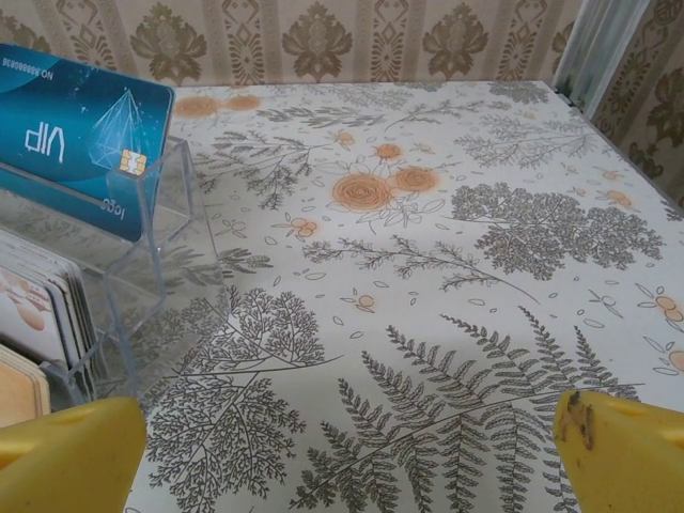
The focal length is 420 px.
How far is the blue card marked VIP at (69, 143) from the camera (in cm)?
15.4
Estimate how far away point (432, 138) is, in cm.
33.6
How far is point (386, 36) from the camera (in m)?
0.411
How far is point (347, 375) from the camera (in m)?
0.189
